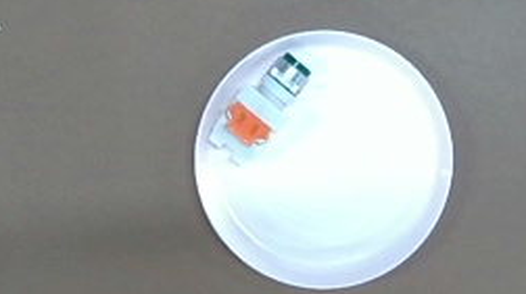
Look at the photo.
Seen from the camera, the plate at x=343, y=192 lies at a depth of 59.6cm.
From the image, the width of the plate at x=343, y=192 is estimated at 18.4cm.
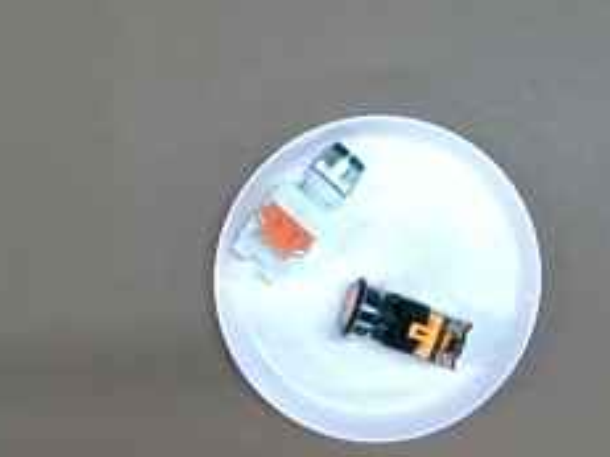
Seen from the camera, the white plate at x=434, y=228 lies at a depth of 58.8cm.
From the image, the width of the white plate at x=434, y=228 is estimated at 18.5cm.
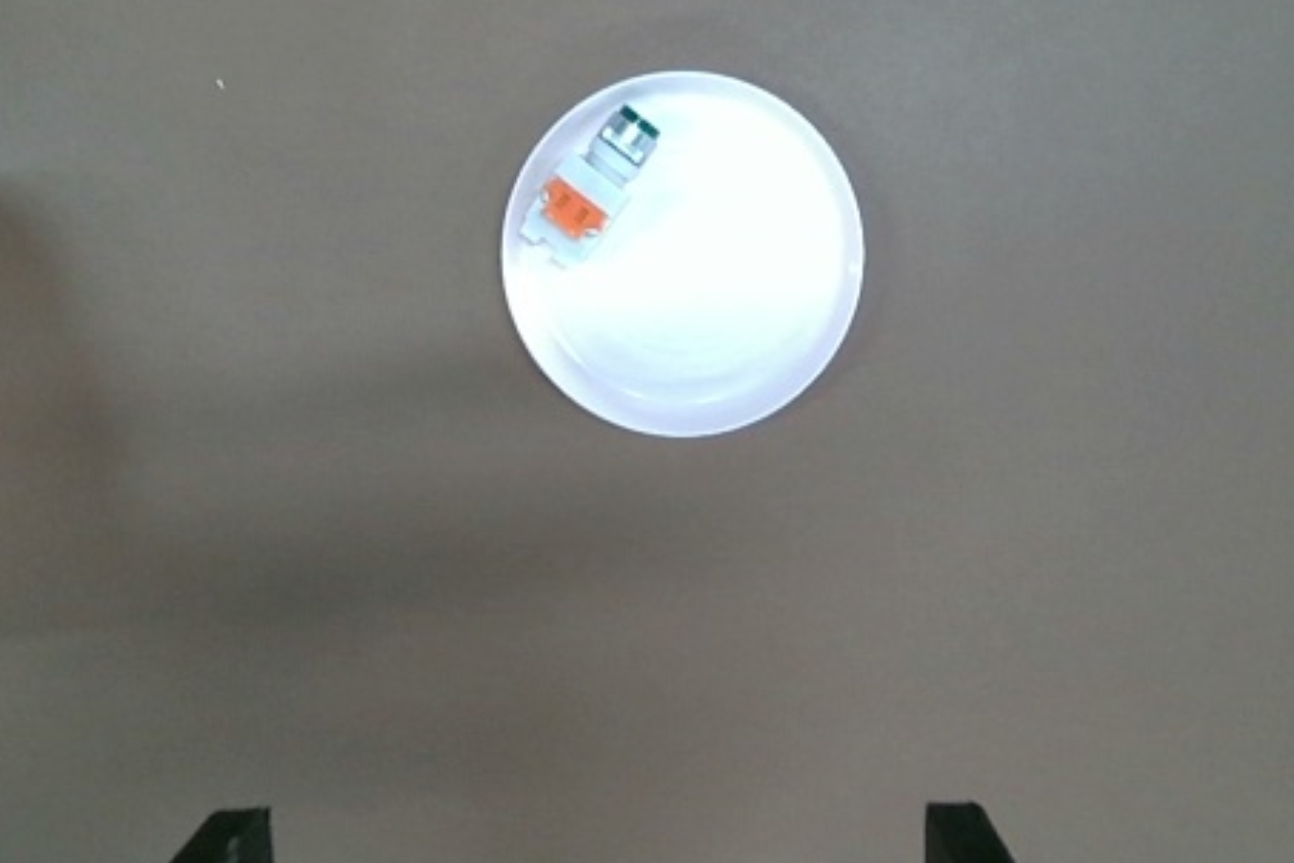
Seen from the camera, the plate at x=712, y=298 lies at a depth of 58.1cm.
